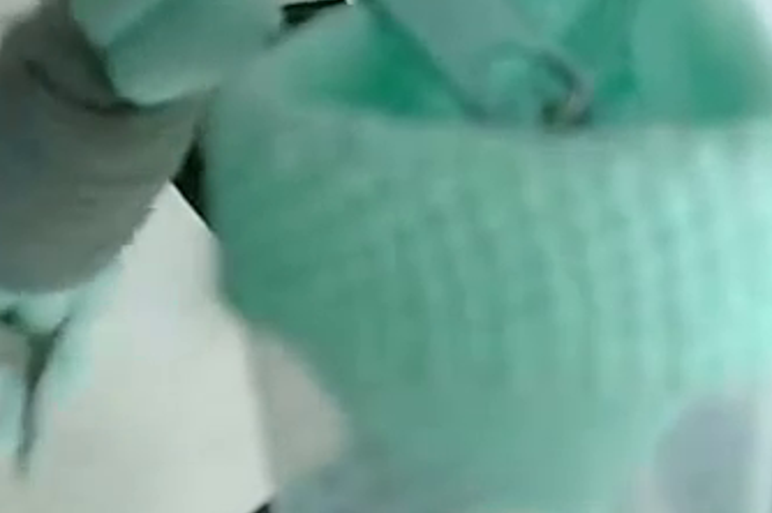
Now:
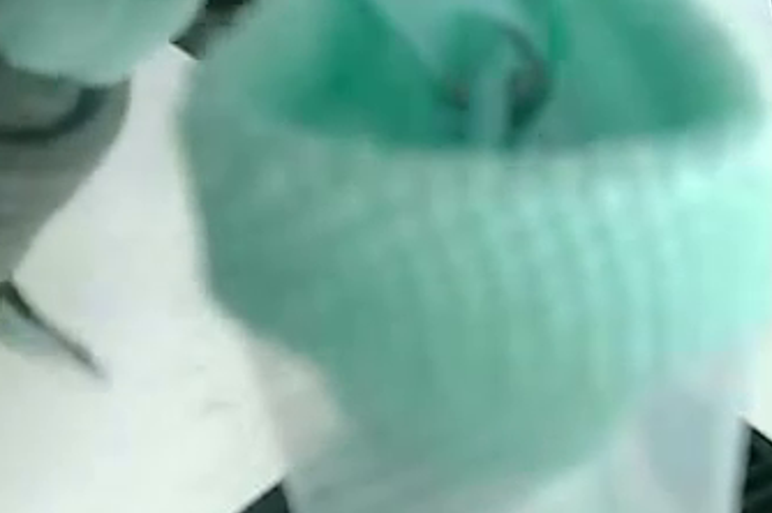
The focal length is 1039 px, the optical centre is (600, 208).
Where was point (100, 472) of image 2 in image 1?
out of view
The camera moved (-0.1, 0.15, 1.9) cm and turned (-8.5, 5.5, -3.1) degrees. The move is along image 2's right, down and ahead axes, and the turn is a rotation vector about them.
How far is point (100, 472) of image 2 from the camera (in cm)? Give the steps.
Same point in image 1: out of view, so can't triangulate
Depth ≈ 30.9 cm
